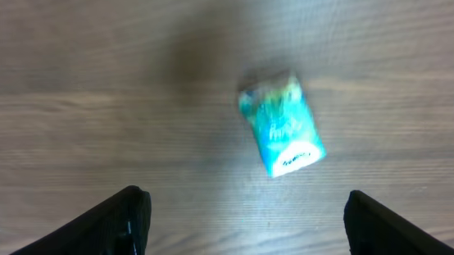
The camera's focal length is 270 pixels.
**Across, is the teal pouch bigger than 2 centimetres? Format: JSON**
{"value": true}

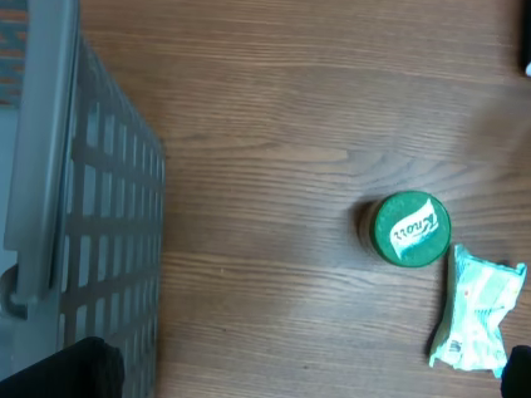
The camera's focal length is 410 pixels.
**Across, is the green-lidded jar bigger than 10 centimetres? Format: JSON**
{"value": false}

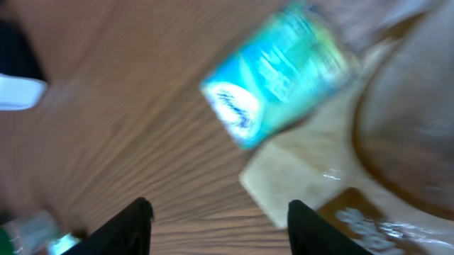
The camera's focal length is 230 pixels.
**Across, is the blue-teal glossy packet bigger than 2 centimetres? Format: JSON**
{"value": true}

